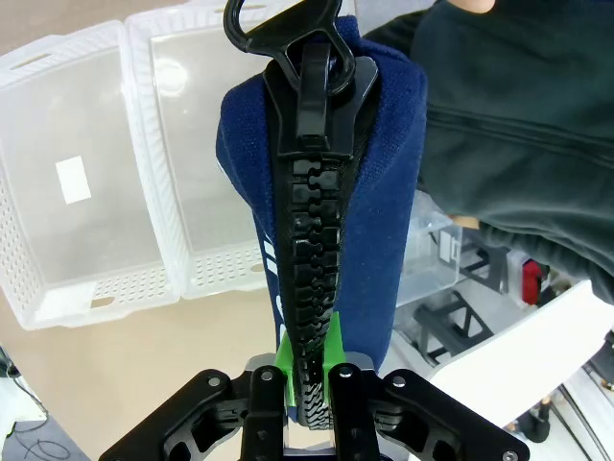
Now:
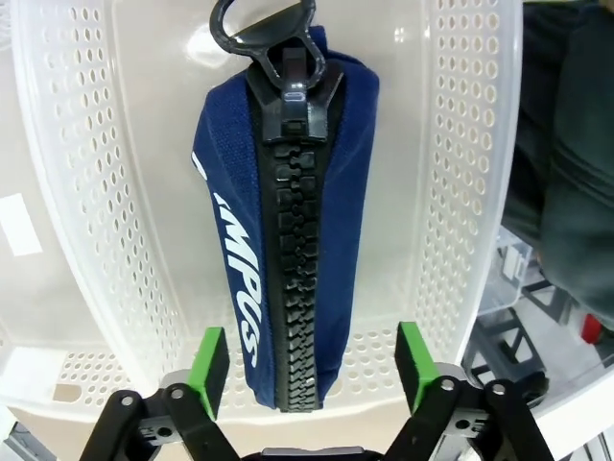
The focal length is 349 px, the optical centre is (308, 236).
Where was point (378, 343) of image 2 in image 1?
hidden
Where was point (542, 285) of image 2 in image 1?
[480, 264]
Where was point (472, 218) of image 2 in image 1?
hidden
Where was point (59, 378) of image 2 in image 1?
[93, 296]
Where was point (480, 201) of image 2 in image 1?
hidden
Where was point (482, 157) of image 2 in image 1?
hidden
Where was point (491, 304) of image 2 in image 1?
[433, 288]
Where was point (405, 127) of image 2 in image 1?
hidden
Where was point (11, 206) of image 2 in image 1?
[71, 165]
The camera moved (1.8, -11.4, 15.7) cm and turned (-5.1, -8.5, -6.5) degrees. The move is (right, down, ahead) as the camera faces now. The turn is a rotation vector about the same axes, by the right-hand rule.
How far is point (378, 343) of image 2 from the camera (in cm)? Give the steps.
In image 1: hidden, so can't triangulate
Estimated depth ≈ 26.3 cm
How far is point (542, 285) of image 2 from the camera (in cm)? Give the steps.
In image 1: (480, 264)
Lens distortion: too large to triangulate
Estimated depth ≈ 142.4 cm
